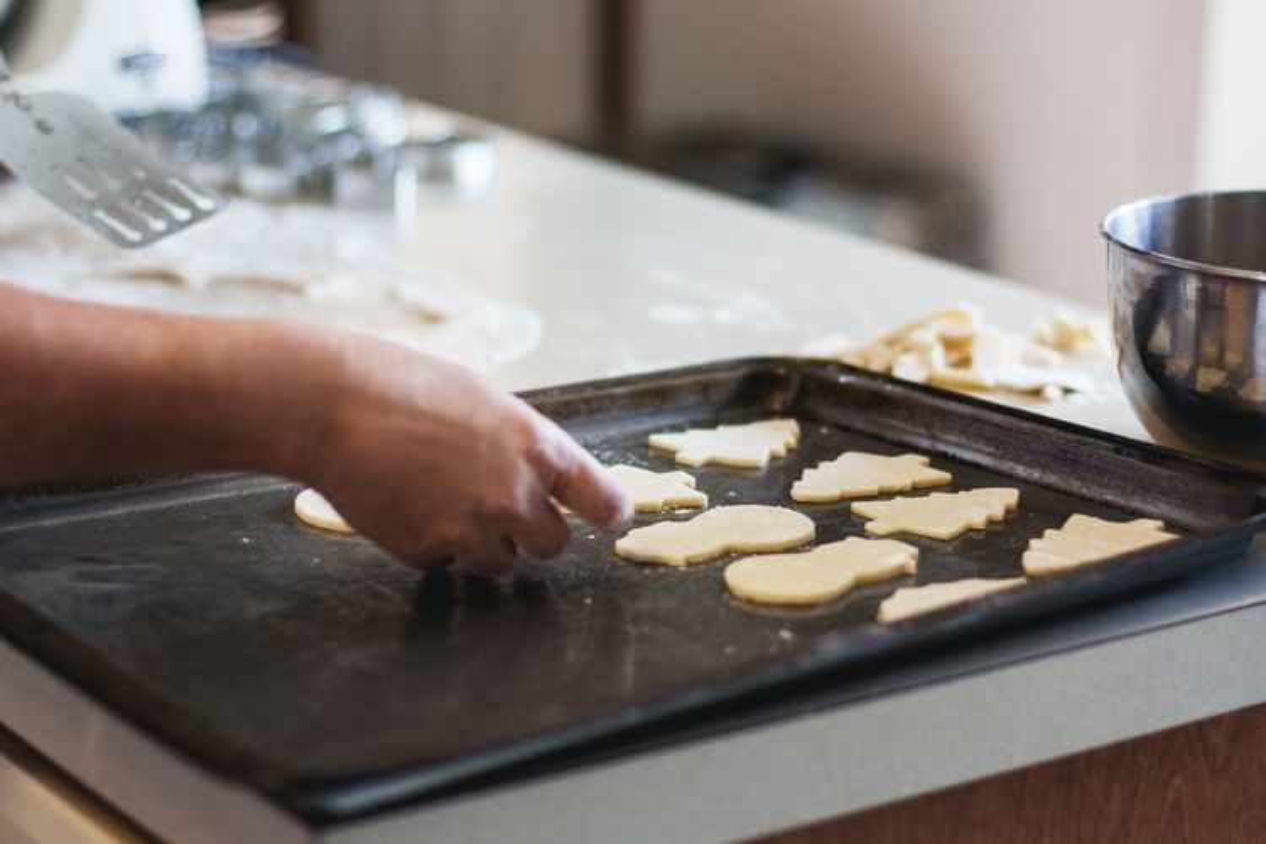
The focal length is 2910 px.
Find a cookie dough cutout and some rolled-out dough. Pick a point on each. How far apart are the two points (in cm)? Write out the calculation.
Cookie dough cutout: pixel (718, 535), depth ~ 125.3 cm
Rolled-out dough: pixel (819, 571), depth ~ 120.8 cm
Difference across the image ~ 4.3 cm
Depth difference = 125.3 - 120.8 = 4.5 cm
Total distance = sqrt(difference across the image**2 + depth difference**2) = sqrt(4.3**2 + 4.5**2) = 6.2 cm
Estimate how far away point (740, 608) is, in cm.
117.5
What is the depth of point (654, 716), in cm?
105.2
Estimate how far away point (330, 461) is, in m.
1.14
